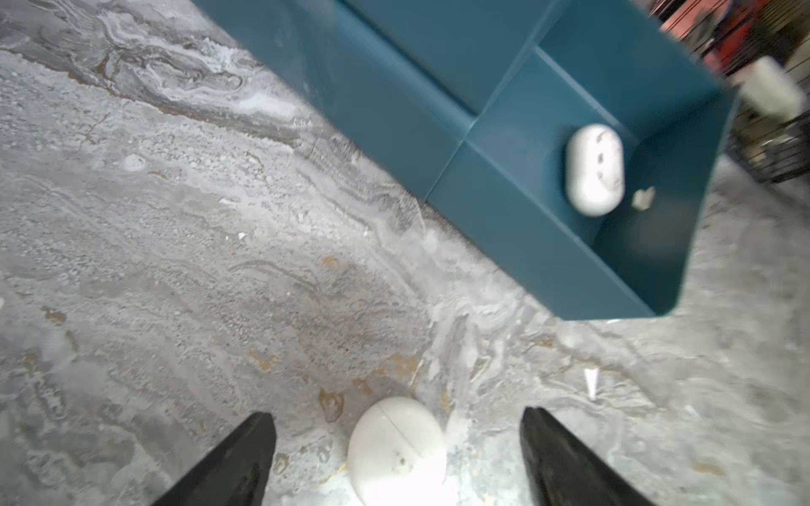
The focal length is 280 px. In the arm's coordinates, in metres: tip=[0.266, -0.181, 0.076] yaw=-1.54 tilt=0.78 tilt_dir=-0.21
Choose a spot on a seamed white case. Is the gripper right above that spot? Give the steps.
Seamed white case: pixel (397, 447)
Spot straight below the gripper: (371, 391)
Offset right in the picture ≈ 0.010 m
Offset up in the picture ≈ -0.021 m
Picture right, in the arm's axes = (cos(yaw), sin(yaw)) = (cos(-1.54), sin(-1.54)) = (0.031, -1.000)
Picture up, in the arm's axes = (-sin(yaw), cos(yaw)) = (1.000, 0.031)
Move = offset right * picture right + offset up * picture up = 0.010 * (0.031, -1.000) + (-0.021) * (1.000, 0.031) = (-0.021, -0.011) m
Target = tip + move = (0.266, -0.181) + (-0.021, -0.011) = (0.245, -0.192) m
Length of the move = sqrt((-0.021)^2 + (-0.011)^2) = 0.024 m
Lined up (within 0.02 m)? 0.024 >= 0.02, so no
